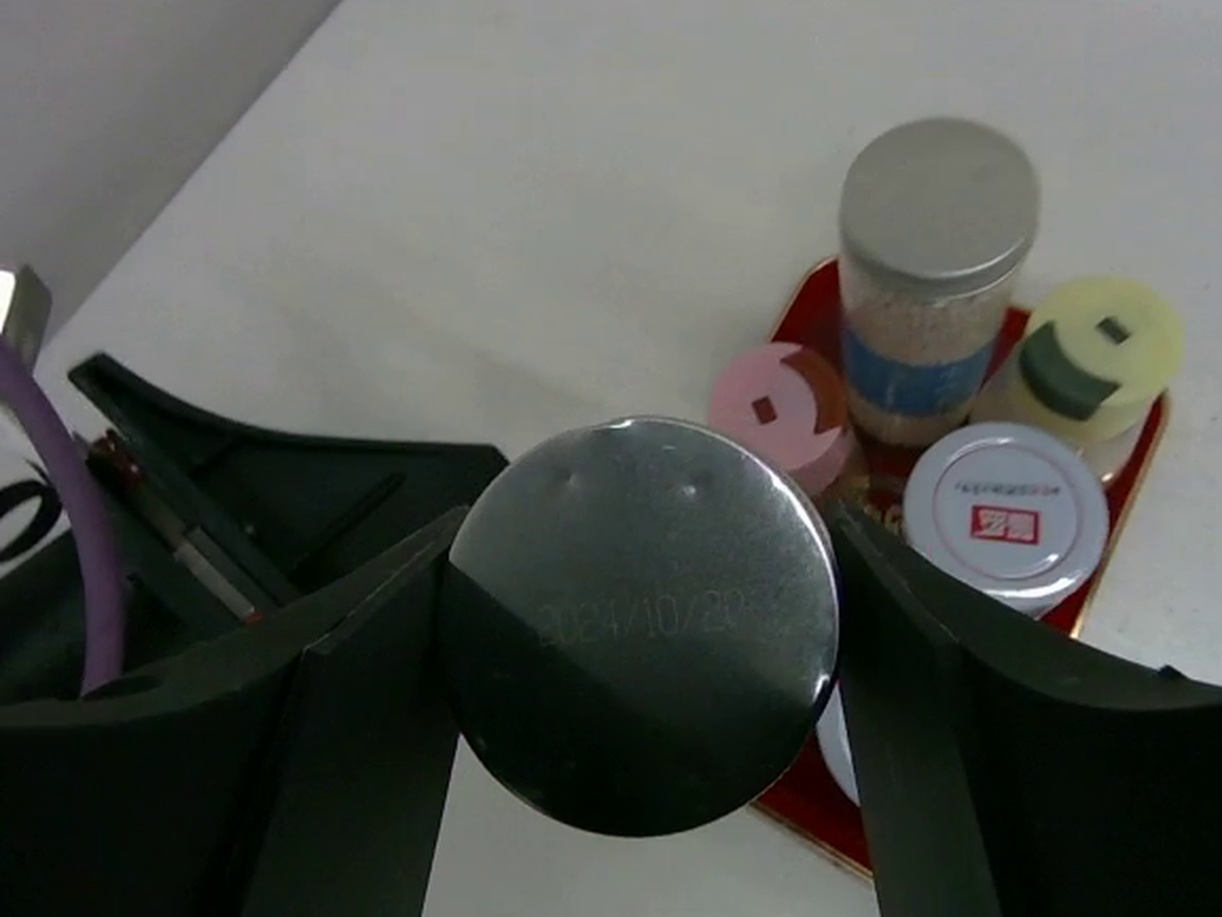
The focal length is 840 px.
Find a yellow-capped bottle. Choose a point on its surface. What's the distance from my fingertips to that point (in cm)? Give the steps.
Where the fingertips would meet: at (653, 524), depth ≈ 14.9 cm
Yellow-capped bottle: at (1100, 354), depth ≈ 26.2 cm
Forward = object depth - fingertip depth = 26.2 - 14.9 = 11.3 cm
Right of the fingertips ≈ 13.7 cm
Down from the fingertips ≈ -3.9 cm
Straight-line distance = √(forward² + right² + down²) = √(11.3² + 13.7² + (-3.9)²) = 18.2 cm
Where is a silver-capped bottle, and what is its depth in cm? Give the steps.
Location: (638, 610)
Edges: (637, 418), (637, 835)
Apparent size = 835 - 418 = 417 px
Physical size ≈ 5.4 cm
Distance = focal length · physical size / apparent size = 840 · 5.4 / 417 = 10.9 cm
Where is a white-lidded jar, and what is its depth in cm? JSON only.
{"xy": [1007, 515], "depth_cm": 26.0}
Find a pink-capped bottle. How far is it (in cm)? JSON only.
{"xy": [778, 411], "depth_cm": 27.6}
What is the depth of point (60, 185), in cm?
53.5
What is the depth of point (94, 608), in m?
0.225
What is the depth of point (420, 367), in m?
0.443
